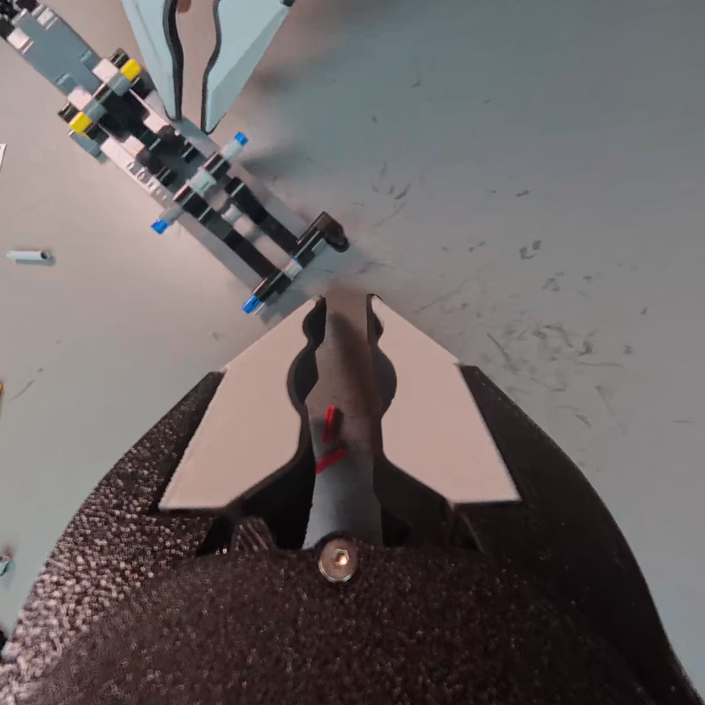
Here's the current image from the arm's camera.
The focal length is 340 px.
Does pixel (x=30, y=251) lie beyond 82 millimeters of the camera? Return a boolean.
True
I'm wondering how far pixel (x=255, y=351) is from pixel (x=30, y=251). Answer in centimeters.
18.8 centimeters
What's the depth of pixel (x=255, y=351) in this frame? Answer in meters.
0.103 meters
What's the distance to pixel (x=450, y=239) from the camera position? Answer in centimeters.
15.3 centimeters
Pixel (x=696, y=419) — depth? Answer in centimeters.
12.6 centimeters
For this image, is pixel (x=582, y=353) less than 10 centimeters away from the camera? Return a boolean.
False
